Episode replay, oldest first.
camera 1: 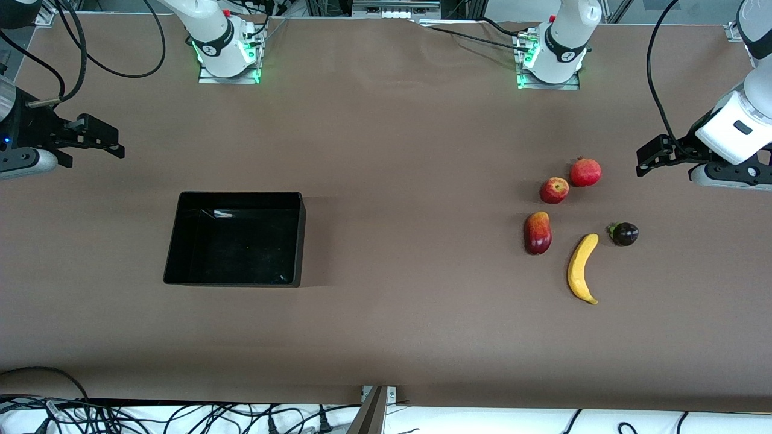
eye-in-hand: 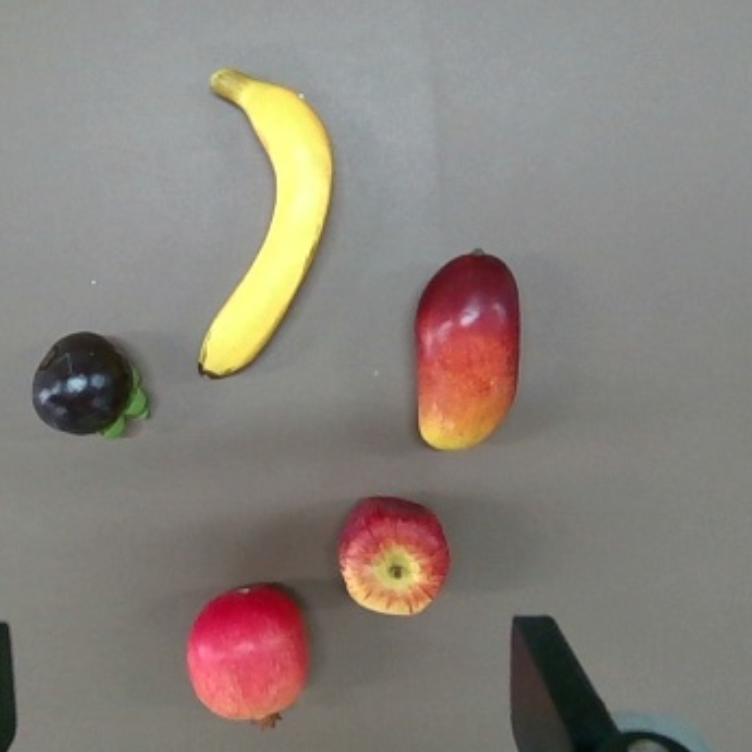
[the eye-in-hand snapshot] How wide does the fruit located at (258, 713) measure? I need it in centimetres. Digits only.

7.5

